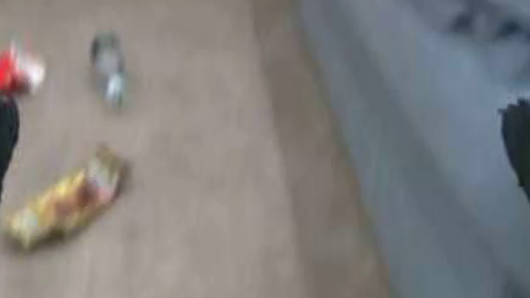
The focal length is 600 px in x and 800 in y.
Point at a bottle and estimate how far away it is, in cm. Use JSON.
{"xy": [105, 47], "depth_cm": 117.4}
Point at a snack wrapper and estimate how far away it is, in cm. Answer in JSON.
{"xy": [81, 196], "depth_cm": 86.9}
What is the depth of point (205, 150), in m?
1.035
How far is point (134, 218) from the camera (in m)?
0.871
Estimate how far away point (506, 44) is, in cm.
52.7
